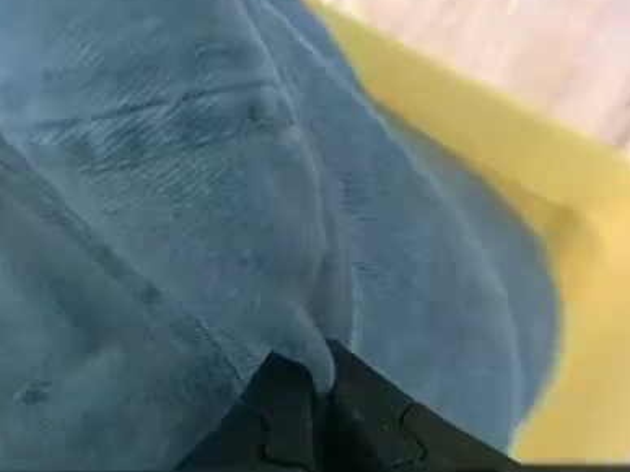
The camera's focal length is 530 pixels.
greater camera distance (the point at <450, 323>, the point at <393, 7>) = point at <393, 7>
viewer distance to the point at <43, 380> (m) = 0.11
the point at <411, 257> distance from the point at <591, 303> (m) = 0.13
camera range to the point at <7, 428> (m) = 0.11
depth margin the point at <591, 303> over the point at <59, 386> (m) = 0.11
